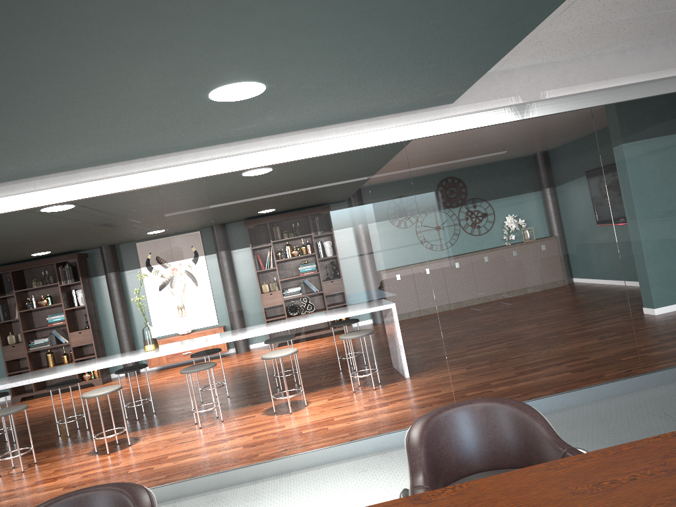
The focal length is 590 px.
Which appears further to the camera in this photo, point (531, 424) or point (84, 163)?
point (84, 163)

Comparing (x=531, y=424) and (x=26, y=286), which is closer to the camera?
(x=531, y=424)

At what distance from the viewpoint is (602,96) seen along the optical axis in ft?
12.5

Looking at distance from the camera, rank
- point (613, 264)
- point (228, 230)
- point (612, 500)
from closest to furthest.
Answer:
point (612, 500)
point (228, 230)
point (613, 264)

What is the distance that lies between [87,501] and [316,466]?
2.16 metres

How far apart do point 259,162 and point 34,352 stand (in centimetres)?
692

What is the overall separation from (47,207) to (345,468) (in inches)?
117

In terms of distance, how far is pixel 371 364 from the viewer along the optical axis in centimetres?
367

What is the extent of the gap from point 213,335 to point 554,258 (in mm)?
2227

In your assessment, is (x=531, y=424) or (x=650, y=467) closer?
(x=650, y=467)

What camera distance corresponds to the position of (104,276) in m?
9.16

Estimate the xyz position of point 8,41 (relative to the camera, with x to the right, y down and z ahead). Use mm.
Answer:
(-920, -593, 1636)

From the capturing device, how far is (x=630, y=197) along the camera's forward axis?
12.6ft

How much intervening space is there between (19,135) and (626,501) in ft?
8.46

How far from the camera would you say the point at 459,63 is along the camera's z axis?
2.75 meters

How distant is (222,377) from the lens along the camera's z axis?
3584mm

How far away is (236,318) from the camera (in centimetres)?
359

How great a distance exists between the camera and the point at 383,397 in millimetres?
3673

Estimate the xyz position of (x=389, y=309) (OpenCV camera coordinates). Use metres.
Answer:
(0.32, 0.36, 3.68)

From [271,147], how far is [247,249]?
0.64 m

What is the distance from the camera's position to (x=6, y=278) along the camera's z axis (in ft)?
29.3

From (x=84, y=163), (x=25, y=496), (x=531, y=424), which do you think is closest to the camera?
(x=531, y=424)

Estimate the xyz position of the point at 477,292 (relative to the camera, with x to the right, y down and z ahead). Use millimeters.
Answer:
(892, 247, 3742)
